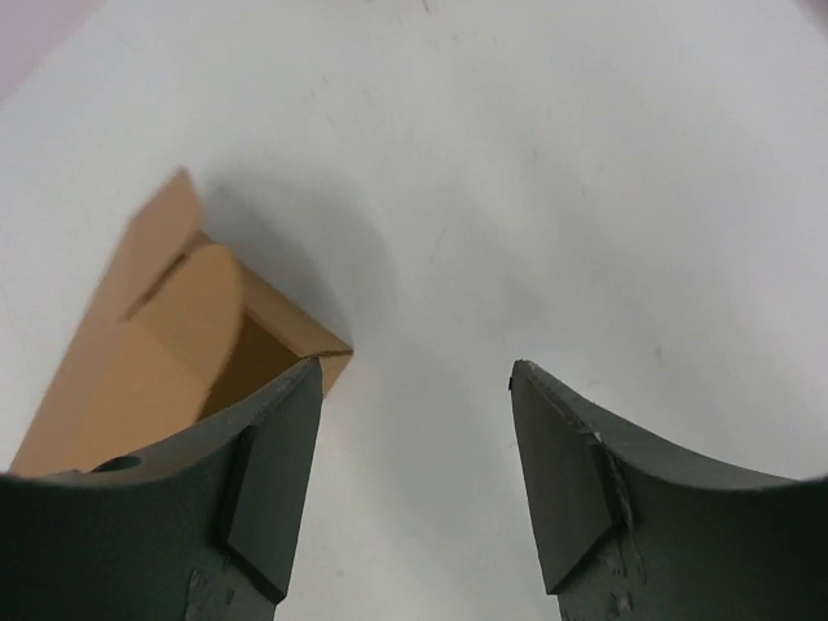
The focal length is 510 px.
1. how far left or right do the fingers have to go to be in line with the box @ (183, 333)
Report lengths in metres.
left: 0.11 metres
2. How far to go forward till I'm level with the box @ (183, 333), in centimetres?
~6 centimetres
